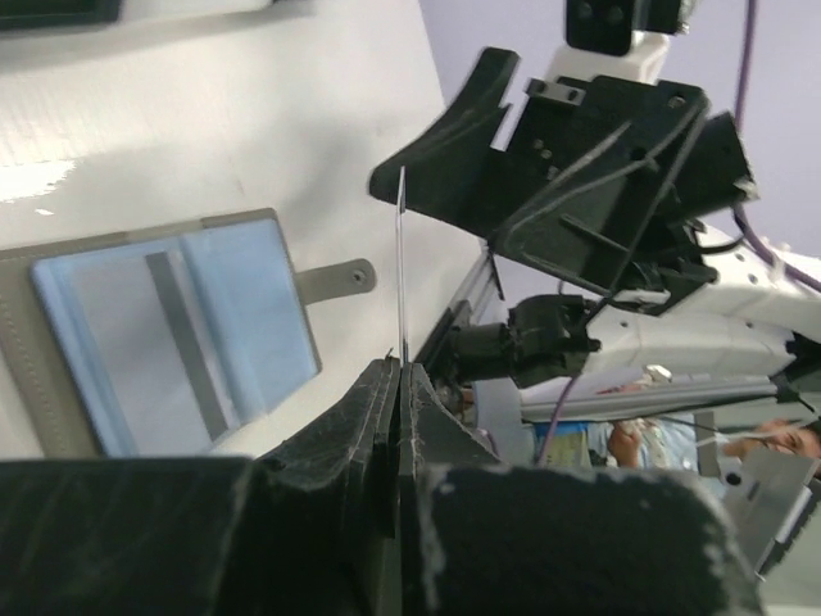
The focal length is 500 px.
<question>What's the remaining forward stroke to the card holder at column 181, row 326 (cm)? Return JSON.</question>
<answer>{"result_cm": 5.2}</answer>
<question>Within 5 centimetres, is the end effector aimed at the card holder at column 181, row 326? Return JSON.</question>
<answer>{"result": false}</answer>
